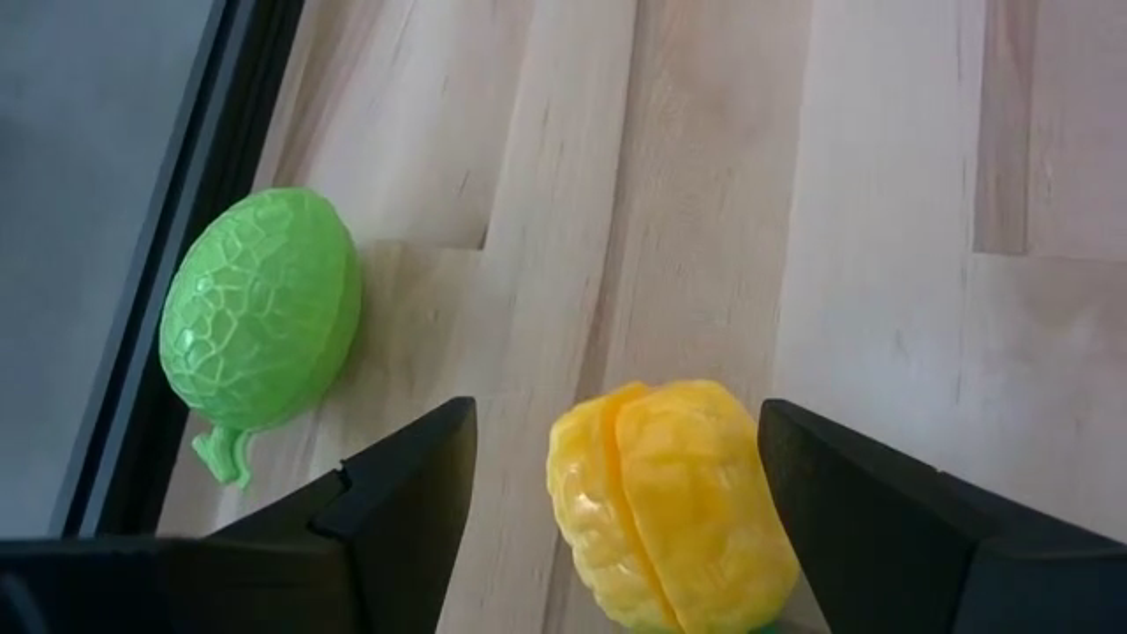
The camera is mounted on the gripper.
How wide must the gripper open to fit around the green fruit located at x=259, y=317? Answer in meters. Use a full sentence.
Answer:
The width across the green fruit located at x=259, y=317 works out to 0.062 m.
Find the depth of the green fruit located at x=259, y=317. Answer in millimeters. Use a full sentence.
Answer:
The green fruit located at x=259, y=317 is at a depth of 142 mm.
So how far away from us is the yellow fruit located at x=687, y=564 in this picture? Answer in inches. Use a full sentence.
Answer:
The range from the camera to the yellow fruit located at x=687, y=564 is 4.3 in.
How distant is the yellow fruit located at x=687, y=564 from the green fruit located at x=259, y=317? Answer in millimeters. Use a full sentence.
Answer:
The straight-line distance between the green fruit located at x=259, y=317 and the yellow fruit located at x=687, y=564 is 116 mm.
